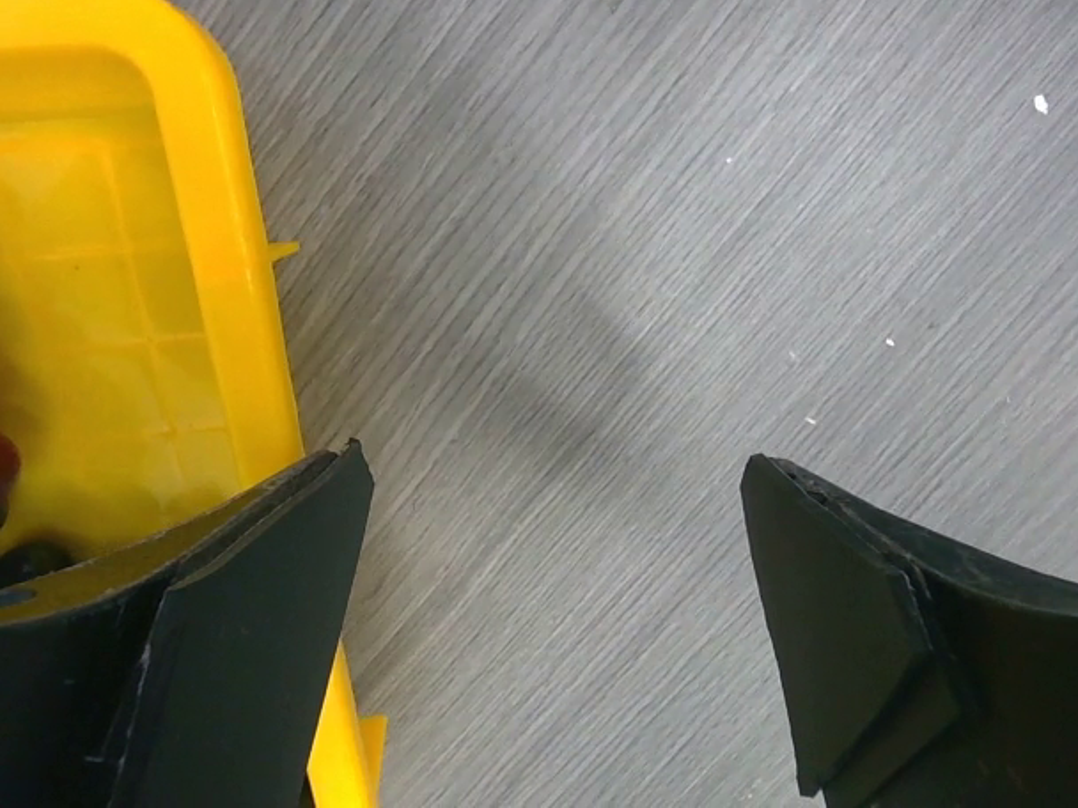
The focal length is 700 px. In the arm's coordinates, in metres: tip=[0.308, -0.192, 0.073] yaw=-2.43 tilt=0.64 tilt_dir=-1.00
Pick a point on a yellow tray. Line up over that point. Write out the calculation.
Yellow tray: pixel (148, 401)
Where the gripper would land: (534, 399)
Gap right in the picture ~ -0.108 m
Gap up in the picture ~ 0.003 m
Picture right, in the arm's axes = (cos(yaw), sin(yaw)) = (cos(-2.43), sin(-2.43)) = (-0.757, -0.653)
Picture up, in the arm's axes = (-sin(yaw), cos(yaw)) = (0.653, -0.757)
Move = gap right * picture right + gap up * picture up = -0.108 * (-0.757, -0.653) + 0.003 * (0.653, -0.757) = (0.084, 0.068) m
Target = tip + move = (0.308, -0.192) + (0.084, 0.068) = (0.392, -0.124) m
Distance to move = sqrt(0.084**2 + 0.068**2) = 0.108 m
Lined up already (within 0.02 m)? 0.108 >= 0.02, so no
